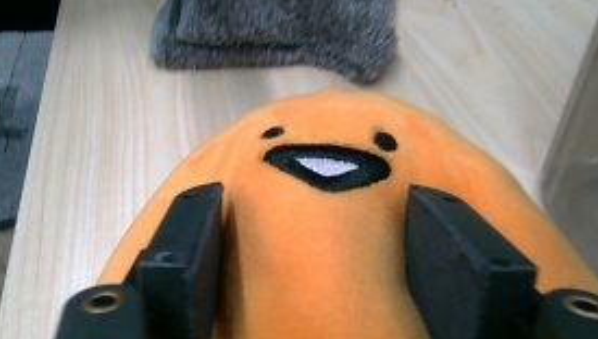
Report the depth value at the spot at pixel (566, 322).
Approximately 63 millimeters.
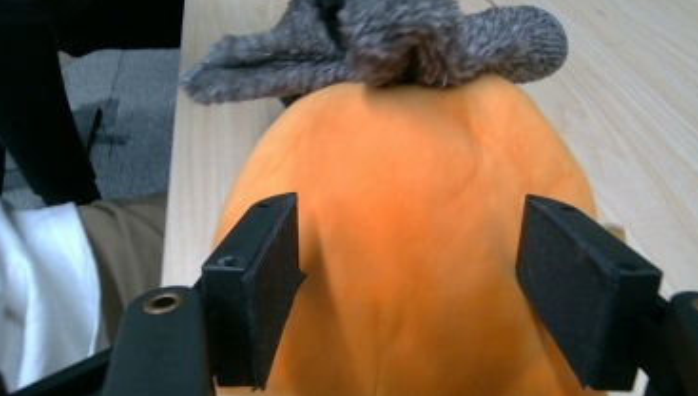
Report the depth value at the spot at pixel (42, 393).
Approximately 62 millimeters.
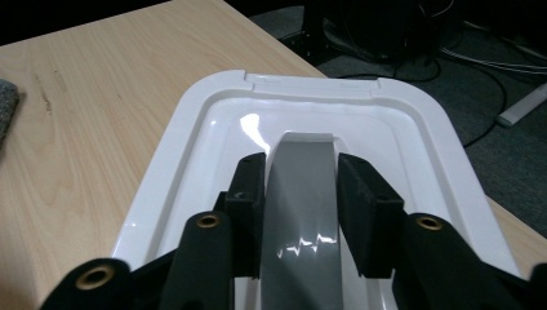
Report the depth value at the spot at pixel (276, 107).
Approximately 189 millimeters.
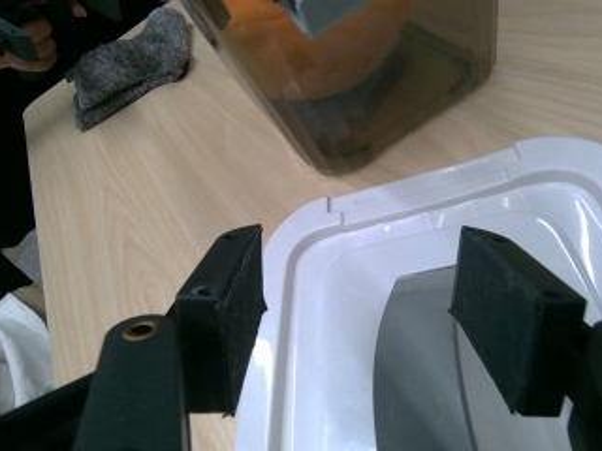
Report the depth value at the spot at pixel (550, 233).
Approximately 163 millimeters.
